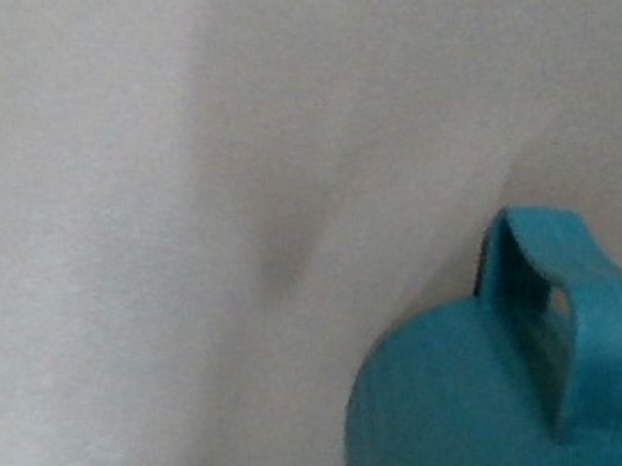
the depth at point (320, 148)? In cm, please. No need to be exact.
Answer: ~21 centimeters
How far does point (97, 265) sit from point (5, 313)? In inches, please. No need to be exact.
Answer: ~1 inch
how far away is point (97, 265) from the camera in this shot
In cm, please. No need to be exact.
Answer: ~22 centimeters
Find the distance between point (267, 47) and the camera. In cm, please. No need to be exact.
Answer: ~21 centimeters
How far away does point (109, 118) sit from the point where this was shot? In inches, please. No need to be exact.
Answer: ~8 inches
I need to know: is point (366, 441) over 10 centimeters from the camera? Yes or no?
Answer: yes
